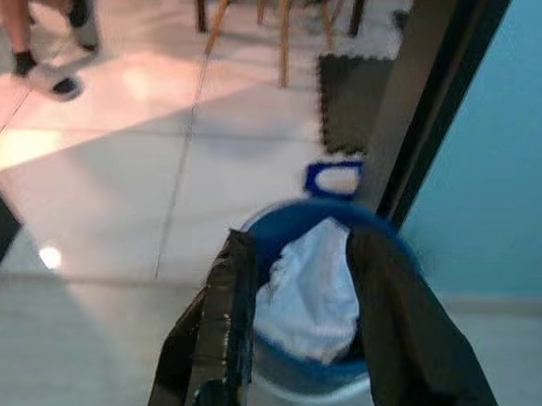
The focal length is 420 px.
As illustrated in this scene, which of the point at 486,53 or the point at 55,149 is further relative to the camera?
the point at 55,149

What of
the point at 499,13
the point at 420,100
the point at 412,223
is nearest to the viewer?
the point at 499,13

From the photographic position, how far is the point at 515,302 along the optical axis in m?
0.840

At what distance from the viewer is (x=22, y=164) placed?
3.547 feet

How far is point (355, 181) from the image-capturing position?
109.3cm

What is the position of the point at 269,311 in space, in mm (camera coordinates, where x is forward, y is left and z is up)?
(675, 2, -177)

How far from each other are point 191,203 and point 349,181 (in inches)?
16.34

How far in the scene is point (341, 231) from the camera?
2.190ft

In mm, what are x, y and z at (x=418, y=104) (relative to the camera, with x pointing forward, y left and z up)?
(559, -198, 132)

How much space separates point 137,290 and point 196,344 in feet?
2.824

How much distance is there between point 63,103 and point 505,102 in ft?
4.010

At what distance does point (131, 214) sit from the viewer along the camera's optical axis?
0.995m

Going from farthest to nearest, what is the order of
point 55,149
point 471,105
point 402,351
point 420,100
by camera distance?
point 55,149, point 420,100, point 471,105, point 402,351

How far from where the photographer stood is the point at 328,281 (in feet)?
2.196

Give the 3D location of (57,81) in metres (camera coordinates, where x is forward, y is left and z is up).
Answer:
(1.258, 0.659, 0.374)

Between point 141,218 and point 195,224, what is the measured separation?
0.132 metres

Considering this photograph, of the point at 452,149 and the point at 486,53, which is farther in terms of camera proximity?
the point at 452,149

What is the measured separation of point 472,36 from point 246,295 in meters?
0.464

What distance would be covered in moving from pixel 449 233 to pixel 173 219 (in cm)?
61.7

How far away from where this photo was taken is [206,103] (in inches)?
51.31

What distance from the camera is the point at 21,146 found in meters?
1.127

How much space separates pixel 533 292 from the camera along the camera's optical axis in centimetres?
79.3

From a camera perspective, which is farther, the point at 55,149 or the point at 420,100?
the point at 55,149
